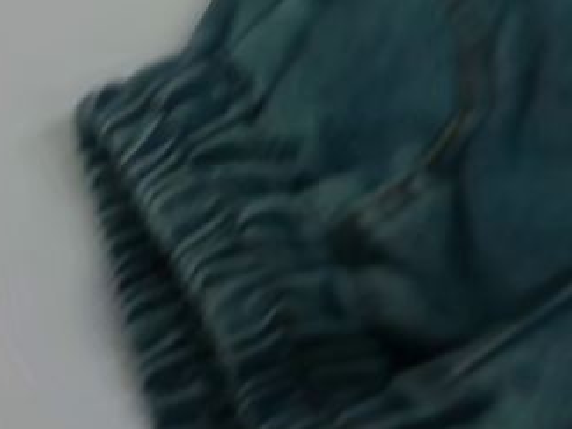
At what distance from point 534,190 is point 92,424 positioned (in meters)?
0.120

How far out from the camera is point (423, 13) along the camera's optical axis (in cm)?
29.1

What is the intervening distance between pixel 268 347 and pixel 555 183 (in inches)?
3.25

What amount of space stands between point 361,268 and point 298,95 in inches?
1.95

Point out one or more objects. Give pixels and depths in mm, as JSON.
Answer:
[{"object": "gathered waistband", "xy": [242, 350], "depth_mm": 243}]

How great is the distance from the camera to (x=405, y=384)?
24.1 centimetres

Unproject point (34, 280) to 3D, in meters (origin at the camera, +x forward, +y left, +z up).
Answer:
(0.261, 0.062, -0.016)

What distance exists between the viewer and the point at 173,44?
0.293 meters

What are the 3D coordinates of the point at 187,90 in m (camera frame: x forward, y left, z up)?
(0.272, 0.025, 0.032)

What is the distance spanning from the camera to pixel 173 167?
0.859ft

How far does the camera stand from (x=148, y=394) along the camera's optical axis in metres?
0.247

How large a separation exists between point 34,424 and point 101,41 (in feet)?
0.357

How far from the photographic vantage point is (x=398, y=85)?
0.922 feet

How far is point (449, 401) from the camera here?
239 millimetres

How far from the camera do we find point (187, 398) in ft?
0.808
